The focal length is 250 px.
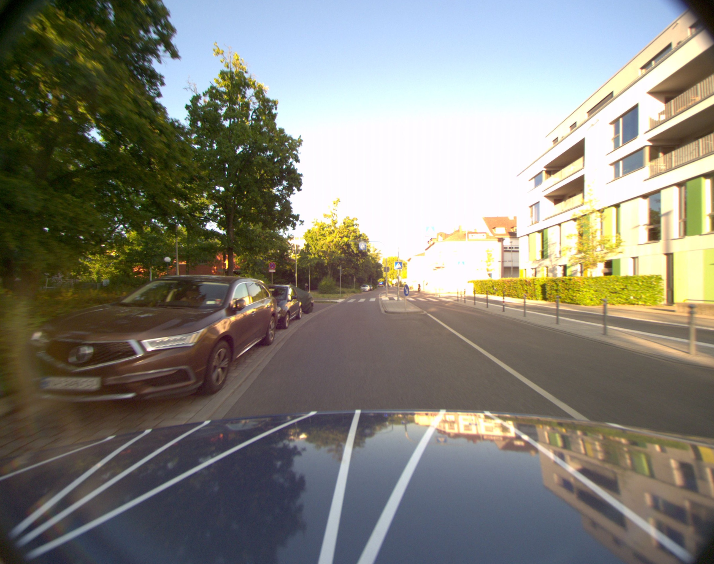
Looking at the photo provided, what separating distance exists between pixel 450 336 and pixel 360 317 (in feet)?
17.7

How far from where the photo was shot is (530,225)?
26937 mm

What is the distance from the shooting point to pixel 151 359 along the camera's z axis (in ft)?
9.19

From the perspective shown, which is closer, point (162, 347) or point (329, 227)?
point (162, 347)

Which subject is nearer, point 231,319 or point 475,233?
point 231,319

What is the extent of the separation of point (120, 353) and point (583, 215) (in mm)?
22404

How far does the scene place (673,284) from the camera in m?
13.7

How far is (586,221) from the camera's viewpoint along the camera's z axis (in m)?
16.5

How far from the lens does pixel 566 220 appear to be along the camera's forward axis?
21.5 m

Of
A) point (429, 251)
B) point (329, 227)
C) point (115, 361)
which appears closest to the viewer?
point (115, 361)

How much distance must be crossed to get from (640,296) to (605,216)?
7.12m

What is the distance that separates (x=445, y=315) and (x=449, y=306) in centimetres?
576

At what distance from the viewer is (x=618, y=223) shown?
682 inches

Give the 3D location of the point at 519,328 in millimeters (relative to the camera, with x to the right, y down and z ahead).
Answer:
(6190, 1683, 9632)

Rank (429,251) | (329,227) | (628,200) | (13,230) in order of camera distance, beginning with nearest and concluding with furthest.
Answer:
1. (13,230)
2. (628,200)
3. (329,227)
4. (429,251)

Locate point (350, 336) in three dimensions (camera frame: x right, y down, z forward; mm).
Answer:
(-255, 1600, 7717)

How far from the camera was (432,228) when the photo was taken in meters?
19.8

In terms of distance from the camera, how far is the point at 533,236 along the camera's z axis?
2649 centimetres

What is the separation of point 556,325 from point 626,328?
253 centimetres

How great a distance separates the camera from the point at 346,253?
4225 centimetres

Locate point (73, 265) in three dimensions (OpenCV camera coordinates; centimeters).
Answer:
(-708, -47, 622)

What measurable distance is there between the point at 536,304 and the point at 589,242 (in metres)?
5.07

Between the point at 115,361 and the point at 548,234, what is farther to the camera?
the point at 548,234
